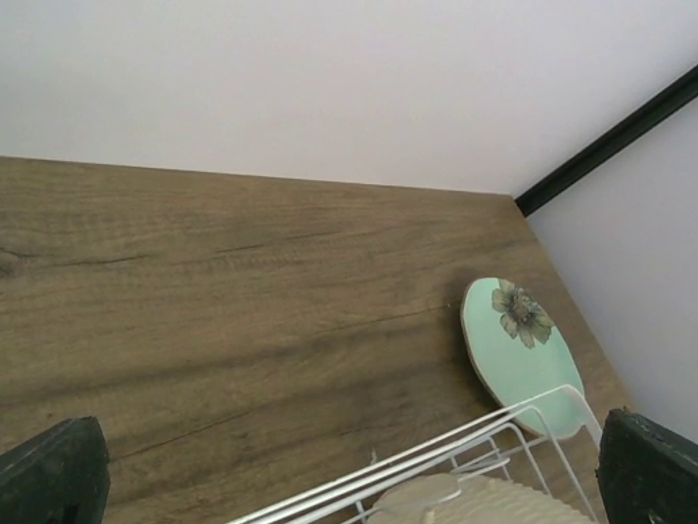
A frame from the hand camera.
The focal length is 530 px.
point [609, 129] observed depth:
79.1 cm
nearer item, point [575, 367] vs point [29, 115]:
Point [29, 115]
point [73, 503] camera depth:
8.5 cm
